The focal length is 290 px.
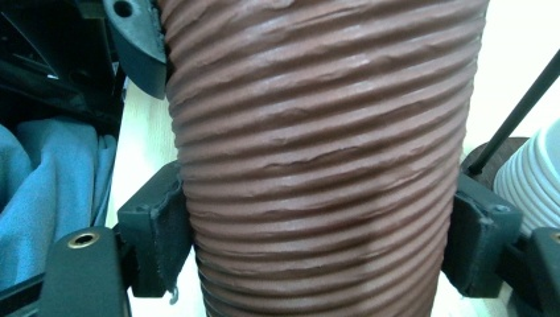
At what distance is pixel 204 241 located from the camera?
0.068 m

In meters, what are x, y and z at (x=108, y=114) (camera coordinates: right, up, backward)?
(-0.180, 0.047, -0.302)

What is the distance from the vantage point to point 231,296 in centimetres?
6.5

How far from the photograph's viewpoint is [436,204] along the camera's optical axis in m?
0.061

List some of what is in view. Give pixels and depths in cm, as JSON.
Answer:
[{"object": "ribbed wall", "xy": [317, 132], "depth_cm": 4.9}]

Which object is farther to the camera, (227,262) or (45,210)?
(45,210)

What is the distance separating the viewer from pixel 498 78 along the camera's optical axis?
0.259 metres

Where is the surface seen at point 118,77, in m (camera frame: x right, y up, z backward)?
(-0.186, 0.094, -0.330)

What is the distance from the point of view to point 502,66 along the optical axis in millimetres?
267

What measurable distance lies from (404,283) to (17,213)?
0.200 metres

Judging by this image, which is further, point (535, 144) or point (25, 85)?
point (25, 85)

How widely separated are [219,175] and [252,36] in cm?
2.6

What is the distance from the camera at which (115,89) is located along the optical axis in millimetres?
325

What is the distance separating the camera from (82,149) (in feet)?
0.771

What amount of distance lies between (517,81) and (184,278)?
319 millimetres

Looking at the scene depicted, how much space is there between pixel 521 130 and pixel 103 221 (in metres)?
0.330

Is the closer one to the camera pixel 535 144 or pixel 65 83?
pixel 535 144

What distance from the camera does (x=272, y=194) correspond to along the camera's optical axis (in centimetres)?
5.3
